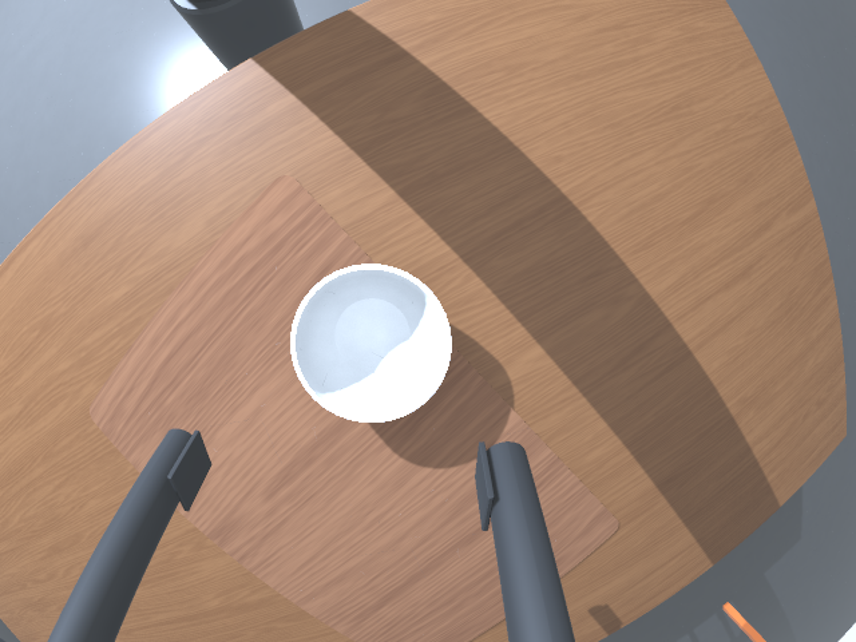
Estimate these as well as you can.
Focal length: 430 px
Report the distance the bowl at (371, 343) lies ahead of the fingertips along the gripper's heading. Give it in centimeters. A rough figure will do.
16 centimetres
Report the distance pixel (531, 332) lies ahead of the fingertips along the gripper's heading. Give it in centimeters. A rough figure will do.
18 centimetres
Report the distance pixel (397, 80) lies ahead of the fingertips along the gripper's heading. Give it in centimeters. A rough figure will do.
23 centimetres
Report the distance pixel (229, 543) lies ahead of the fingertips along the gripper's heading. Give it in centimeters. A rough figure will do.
11 centimetres
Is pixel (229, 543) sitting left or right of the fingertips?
Left
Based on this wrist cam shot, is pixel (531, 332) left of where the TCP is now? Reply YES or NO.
NO
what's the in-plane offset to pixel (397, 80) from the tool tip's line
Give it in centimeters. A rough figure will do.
1 centimetre right / 11 centimetres up
